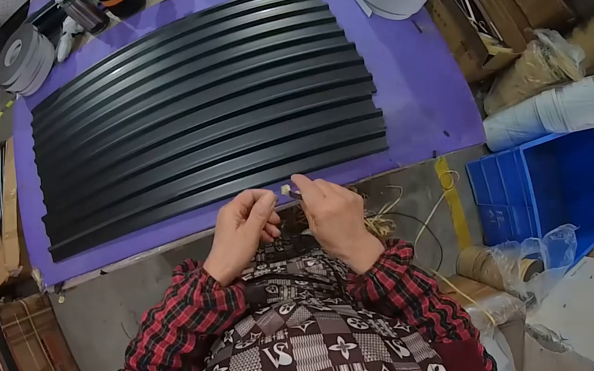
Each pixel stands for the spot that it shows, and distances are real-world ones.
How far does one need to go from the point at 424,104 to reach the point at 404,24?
21.8cm

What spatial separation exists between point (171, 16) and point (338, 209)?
2.015 feet

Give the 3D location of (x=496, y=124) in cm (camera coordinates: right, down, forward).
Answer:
(99.1, -33.9, 116.2)

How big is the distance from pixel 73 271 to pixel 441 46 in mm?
1033

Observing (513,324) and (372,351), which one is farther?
(513,324)

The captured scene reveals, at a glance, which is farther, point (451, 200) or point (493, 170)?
point (451, 200)

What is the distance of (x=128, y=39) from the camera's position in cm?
56.9

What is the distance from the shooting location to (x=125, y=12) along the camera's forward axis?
576 millimetres

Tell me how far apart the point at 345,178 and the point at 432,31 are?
1.468ft

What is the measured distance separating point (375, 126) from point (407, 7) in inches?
13.70

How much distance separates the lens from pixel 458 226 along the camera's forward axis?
50.13 inches

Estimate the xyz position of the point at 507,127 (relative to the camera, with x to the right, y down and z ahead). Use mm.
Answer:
(1021, -324, 1112)

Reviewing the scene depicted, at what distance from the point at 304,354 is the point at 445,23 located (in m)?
1.600

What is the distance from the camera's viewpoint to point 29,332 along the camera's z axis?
2.868ft

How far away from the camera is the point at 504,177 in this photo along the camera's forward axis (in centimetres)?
101.1

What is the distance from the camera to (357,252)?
1.067ft

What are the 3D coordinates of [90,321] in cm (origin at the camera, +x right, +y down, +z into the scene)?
(-112.7, 70.1, 113.5)

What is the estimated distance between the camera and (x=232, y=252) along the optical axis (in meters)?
0.296

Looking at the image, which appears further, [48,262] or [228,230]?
[48,262]

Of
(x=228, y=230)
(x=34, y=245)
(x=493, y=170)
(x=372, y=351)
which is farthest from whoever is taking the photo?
(x=493, y=170)

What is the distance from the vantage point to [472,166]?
1.249 meters

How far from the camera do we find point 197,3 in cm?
57.1

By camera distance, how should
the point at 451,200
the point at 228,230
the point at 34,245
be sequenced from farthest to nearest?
the point at 451,200, the point at 34,245, the point at 228,230
